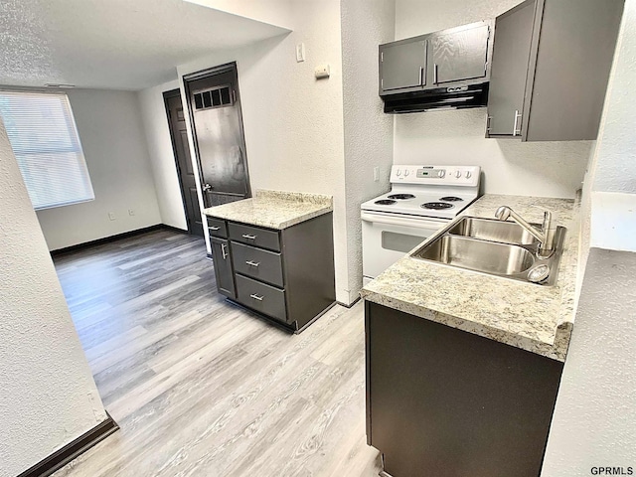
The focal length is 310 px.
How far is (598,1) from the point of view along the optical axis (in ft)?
4.60

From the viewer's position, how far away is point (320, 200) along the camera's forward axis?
2.54 metres

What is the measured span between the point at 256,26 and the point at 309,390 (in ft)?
7.91

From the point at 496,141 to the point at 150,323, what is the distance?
3126 mm

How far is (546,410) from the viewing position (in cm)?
87

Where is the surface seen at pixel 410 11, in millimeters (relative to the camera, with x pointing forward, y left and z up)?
(2492, -740, 1809)

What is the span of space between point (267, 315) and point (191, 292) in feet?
3.39

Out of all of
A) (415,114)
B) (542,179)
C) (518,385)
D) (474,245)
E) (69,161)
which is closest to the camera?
(518,385)

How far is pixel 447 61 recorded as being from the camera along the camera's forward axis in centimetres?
215

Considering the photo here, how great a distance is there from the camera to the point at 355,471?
1.40 metres

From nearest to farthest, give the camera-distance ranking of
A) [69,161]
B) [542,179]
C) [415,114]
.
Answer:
[542,179]
[415,114]
[69,161]

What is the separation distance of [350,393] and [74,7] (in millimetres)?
2601

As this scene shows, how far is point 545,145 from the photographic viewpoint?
7.24 ft

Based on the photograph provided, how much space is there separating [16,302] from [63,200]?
3799 millimetres

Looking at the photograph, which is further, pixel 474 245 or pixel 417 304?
pixel 474 245

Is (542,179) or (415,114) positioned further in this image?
(415,114)

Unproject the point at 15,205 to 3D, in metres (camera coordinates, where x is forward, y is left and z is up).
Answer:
(1.27, 1.23, 0.14)

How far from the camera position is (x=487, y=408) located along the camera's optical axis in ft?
3.17

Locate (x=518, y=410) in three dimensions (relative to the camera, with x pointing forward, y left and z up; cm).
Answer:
(91, -58, -50)

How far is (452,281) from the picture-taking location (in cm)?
111

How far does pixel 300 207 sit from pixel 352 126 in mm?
732

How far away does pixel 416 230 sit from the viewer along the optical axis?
2.25 m

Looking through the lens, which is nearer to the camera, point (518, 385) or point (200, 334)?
point (518, 385)
